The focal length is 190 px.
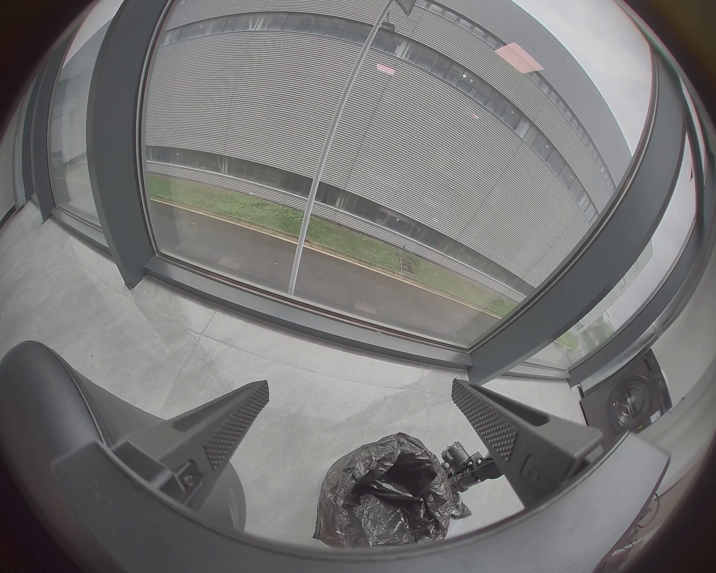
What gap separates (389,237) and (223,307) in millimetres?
559

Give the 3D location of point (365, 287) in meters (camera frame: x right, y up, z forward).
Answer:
(0.024, 0.001, 0.588)

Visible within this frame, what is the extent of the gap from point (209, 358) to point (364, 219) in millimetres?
561

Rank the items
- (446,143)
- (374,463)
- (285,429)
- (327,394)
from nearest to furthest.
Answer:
(374,463), (446,143), (285,429), (327,394)

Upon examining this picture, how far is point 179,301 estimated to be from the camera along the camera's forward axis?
19.41 inches

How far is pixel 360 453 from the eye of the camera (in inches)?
10.35

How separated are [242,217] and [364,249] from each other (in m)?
0.337

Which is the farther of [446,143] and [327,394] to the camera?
[327,394]

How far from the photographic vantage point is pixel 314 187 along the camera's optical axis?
15.69 inches

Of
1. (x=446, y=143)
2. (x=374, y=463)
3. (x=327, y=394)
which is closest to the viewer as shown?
(x=374, y=463)

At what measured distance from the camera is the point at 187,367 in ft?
1.286

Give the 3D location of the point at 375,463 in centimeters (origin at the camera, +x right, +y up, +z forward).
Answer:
(2.8, -28.3, 24.5)

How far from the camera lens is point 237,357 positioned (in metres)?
0.478

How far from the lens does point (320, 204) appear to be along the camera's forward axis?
0.427 m

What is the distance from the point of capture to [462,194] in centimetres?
38.5

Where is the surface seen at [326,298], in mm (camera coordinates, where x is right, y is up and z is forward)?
(-101, -32, 624)

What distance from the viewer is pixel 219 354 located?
1.507 feet

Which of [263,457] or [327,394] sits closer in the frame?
[263,457]

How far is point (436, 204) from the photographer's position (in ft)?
1.336

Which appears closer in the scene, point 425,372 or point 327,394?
point 327,394

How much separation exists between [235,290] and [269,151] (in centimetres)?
44.1

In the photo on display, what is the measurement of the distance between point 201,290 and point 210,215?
0.246m

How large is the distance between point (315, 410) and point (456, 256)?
57.3 centimetres
